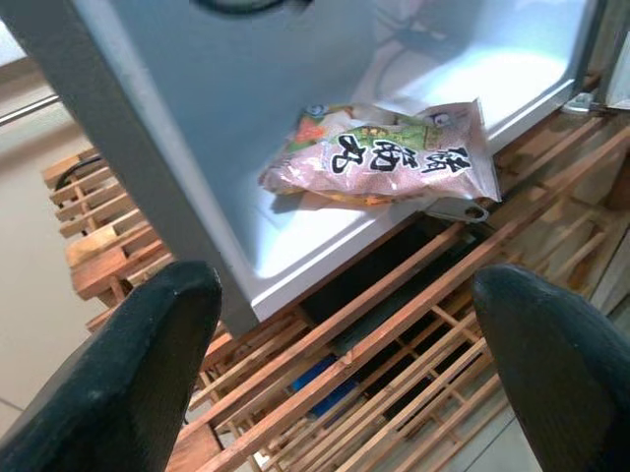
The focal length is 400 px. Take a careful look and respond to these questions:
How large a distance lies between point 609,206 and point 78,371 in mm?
631

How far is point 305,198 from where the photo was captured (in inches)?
12.31

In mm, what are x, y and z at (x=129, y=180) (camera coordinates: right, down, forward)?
(-82, -25, 173)

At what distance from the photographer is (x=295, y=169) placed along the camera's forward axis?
28.4 cm

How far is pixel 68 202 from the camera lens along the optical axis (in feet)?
1.64

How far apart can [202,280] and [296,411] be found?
188 mm

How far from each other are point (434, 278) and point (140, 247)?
10.59 inches

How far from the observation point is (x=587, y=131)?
0.36 meters

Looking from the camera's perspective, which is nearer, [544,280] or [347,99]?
[544,280]

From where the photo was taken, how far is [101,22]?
5.56 inches

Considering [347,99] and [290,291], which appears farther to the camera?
[347,99]

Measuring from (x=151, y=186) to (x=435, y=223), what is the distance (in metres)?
0.23

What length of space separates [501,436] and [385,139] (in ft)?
2.37

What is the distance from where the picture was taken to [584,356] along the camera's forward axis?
63mm

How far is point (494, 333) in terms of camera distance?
0.09m

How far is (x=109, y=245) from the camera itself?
1.226 feet

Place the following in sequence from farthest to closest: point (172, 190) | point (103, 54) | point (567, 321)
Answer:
1. point (172, 190)
2. point (103, 54)
3. point (567, 321)

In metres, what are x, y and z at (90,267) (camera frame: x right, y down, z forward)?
(-0.207, 0.027, 0.360)

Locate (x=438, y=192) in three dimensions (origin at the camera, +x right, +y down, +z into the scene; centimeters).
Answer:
(7.7, -2.9, 25.3)

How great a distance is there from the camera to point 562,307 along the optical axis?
72 mm

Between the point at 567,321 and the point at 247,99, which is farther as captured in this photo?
the point at 247,99

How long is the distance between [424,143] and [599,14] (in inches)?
7.91

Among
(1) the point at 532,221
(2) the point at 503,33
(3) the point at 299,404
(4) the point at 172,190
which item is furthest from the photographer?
(2) the point at 503,33
